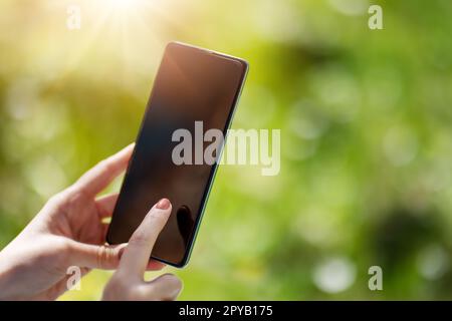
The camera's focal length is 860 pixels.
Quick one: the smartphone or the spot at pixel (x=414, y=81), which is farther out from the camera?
spot at pixel (x=414, y=81)
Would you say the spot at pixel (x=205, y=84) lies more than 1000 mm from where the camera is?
No.
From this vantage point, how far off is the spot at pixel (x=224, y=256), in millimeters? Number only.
764
